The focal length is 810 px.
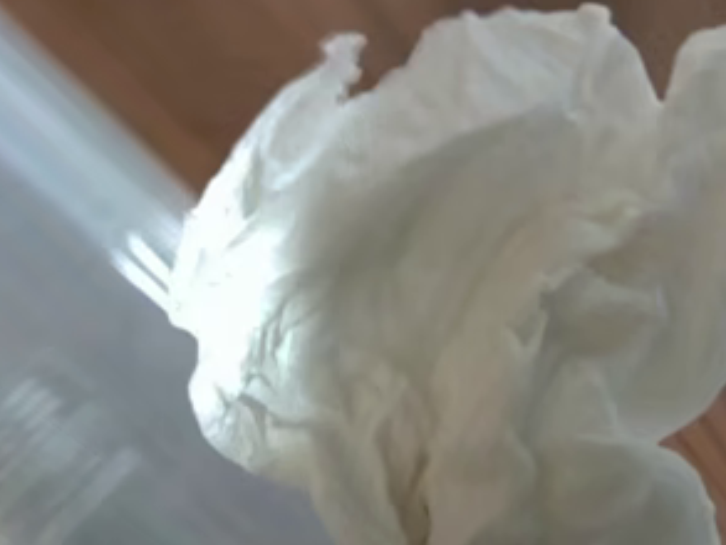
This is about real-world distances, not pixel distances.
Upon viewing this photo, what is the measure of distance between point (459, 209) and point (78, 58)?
0.643 feet

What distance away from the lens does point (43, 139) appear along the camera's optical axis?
0.246 m

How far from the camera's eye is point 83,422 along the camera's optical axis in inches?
9.38

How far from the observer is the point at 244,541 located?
0.246 m

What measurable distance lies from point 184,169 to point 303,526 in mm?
118

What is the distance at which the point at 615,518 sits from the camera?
8.6cm

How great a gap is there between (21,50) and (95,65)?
2.1cm

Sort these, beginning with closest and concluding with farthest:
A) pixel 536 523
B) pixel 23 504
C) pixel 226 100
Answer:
pixel 536 523 → pixel 23 504 → pixel 226 100

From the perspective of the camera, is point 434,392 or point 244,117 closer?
point 434,392

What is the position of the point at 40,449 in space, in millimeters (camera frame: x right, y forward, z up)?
(-91, 234, -51)

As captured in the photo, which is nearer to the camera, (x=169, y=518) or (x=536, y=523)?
(x=536, y=523)

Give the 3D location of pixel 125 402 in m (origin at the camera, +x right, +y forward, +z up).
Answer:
(-0.070, 0.242, -0.039)

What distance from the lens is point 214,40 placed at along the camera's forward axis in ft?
0.868

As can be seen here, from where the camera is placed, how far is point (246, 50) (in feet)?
0.876

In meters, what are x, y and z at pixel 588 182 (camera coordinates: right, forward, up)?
(0.026, 0.090, 0.010)

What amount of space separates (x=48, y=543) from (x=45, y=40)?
147 mm

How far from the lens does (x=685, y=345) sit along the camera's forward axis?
0.091 m

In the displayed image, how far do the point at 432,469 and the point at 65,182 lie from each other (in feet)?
0.633

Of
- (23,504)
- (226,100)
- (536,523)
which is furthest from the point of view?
(226,100)

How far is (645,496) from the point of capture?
8.7 cm

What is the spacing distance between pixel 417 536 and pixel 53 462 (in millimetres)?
178

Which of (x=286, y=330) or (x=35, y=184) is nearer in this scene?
(x=286, y=330)

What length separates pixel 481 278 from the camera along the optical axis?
0.090 meters
